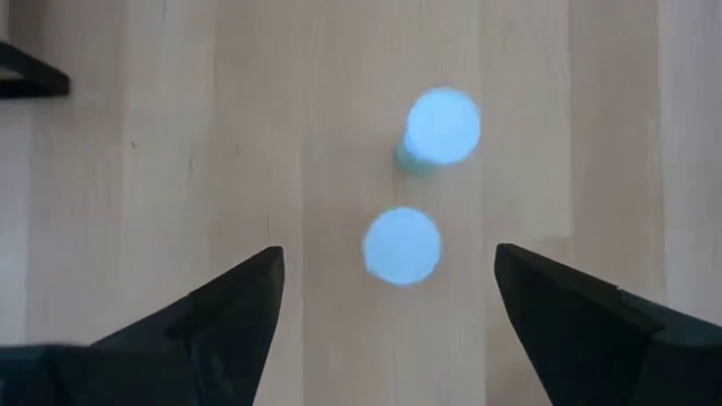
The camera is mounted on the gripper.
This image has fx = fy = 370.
> Does the TCP fall short of the small bottle at 440,140 after 0.5 in along its heading? Write 1 for yes and 0 for no.
1
> left shift needed to align gripper with the small bottle at 440,140? Write 1 for yes and 0 for no.
0
> Where does the small bottle at 440,140 lie vertically with respect to the gripper's line of approach, according to the wrist camera?
Up by 1.2 in
